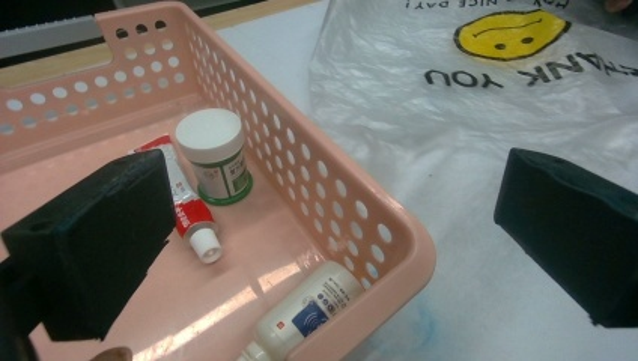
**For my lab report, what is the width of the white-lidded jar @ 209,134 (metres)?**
The white-lidded jar @ 209,134 is approximately 0.031 m in width.

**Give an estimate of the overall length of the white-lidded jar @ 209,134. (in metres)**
Judging from the image, the white-lidded jar @ 209,134 is about 0.063 m long.

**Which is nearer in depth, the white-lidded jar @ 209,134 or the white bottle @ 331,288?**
Between the white-lidded jar @ 209,134 and the white bottle @ 331,288, the one closer to the camera is the white bottle.

